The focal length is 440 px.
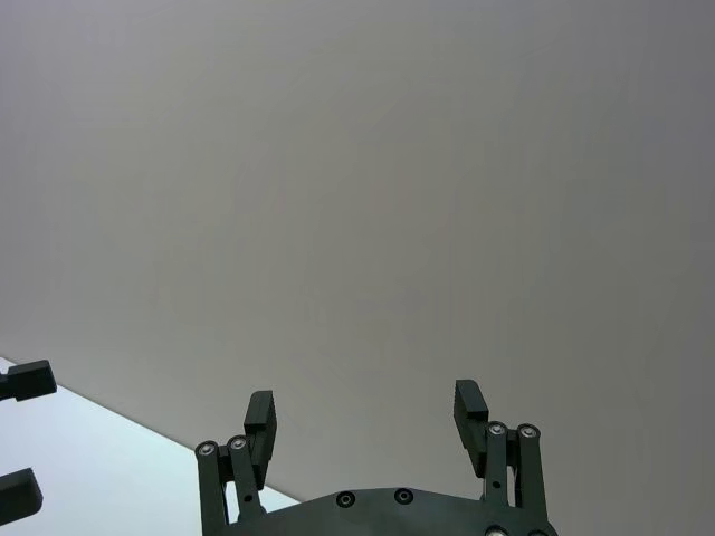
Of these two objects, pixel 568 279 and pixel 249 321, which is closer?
pixel 568 279

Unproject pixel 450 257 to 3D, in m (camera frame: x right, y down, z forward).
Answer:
(0.061, -0.007, 0.280)

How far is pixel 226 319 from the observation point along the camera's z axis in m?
0.399

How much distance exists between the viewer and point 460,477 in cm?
31.1

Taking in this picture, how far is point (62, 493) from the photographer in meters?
0.393

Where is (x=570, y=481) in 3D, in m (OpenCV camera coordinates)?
(0.134, 0.133, 0.272)

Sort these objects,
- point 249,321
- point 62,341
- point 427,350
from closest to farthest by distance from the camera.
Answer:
point 427,350, point 249,321, point 62,341

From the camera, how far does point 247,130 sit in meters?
0.340

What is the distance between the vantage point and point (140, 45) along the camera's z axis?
14.84 inches

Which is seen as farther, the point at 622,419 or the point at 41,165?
the point at 41,165

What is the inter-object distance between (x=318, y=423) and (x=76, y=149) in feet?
1.228

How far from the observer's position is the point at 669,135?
21.0cm

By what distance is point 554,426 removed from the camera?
0.883 feet

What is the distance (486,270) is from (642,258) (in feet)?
0.268

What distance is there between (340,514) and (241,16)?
1.100ft

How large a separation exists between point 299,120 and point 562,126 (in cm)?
17.4

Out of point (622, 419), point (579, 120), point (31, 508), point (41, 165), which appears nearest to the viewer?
point (31, 508)

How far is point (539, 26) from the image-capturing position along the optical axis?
8.97 inches

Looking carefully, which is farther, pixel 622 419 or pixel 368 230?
pixel 368 230

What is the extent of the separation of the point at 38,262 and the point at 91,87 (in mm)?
253

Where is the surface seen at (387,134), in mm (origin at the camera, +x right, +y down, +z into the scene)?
(21, -87, 284)

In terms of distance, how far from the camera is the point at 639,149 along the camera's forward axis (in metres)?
0.218

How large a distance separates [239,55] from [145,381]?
35.4cm
